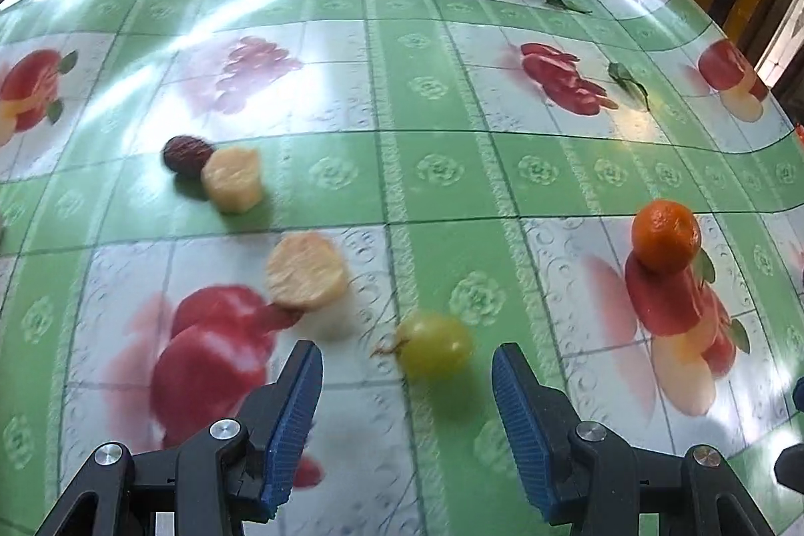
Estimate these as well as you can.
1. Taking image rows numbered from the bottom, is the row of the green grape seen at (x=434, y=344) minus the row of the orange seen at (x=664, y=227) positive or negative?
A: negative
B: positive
A: negative
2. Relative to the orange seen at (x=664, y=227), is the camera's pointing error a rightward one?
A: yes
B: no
B: no
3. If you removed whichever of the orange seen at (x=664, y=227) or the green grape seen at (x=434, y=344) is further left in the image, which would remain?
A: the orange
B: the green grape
A: the orange
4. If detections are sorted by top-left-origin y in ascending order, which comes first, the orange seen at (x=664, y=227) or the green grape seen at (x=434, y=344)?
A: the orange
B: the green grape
A: the orange
